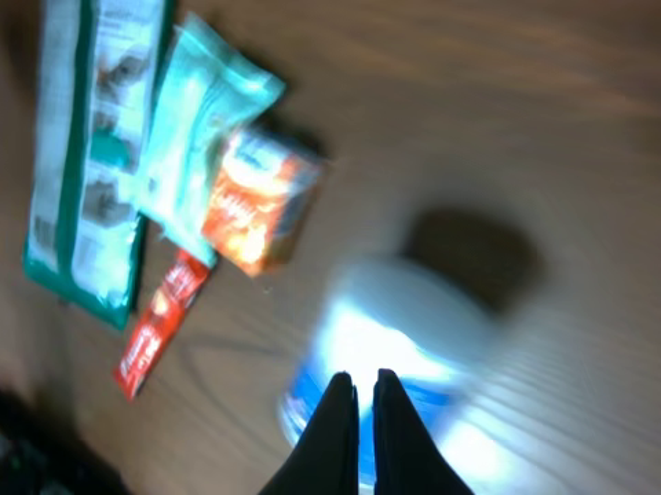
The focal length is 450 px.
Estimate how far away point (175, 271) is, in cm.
31.8
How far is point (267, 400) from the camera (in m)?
0.305
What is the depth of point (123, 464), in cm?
39.3
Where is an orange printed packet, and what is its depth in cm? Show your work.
Pixel: (267, 178)
Opposite edges: (232, 260), (280, 140)
Size in pixels = √((280 − 232)² + (260 − 140)²) = 129 px
Physical size ≈ 7.6 cm
Depth = focal length × physical size / size in pixels = 450 × 7.6 / 129 = 26.5 cm
